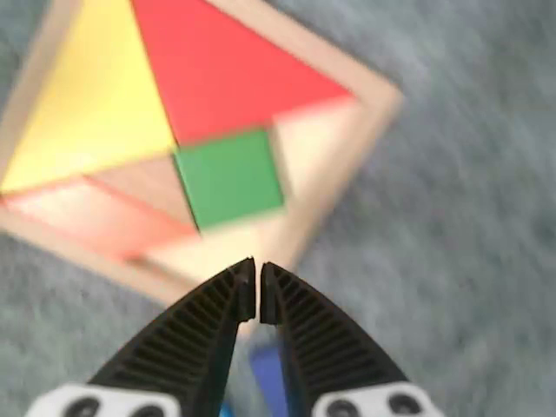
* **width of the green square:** 36 mm
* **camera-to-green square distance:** 152 mm
